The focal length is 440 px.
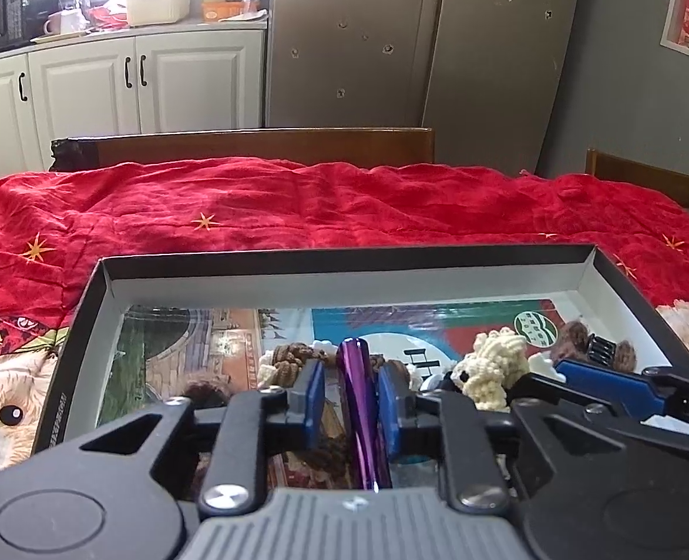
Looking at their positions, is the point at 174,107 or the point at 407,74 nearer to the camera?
the point at 407,74

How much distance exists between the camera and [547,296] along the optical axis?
27.3 cm

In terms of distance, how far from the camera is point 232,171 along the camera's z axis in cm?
36.0

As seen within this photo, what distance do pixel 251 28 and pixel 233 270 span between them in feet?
4.46

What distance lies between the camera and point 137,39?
1211mm

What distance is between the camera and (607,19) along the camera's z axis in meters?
0.99

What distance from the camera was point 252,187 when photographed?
34.8cm

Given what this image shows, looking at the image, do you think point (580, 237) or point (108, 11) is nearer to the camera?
point (580, 237)

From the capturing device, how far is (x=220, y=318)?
0.23 metres

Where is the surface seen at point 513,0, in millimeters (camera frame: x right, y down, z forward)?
(490, -812, 1018)

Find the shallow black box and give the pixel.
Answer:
[338, 268]

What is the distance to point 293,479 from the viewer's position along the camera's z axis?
0.531ft

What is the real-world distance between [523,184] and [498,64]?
0.93m

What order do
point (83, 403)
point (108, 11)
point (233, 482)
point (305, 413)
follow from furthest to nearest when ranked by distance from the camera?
1. point (108, 11)
2. point (83, 403)
3. point (305, 413)
4. point (233, 482)

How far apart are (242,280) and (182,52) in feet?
4.58

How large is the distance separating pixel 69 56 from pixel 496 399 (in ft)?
5.49

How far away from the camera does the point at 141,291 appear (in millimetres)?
224

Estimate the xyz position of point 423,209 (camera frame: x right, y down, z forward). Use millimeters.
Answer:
(67, -59, 362)

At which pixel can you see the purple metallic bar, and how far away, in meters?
(359,409), 0.132 meters
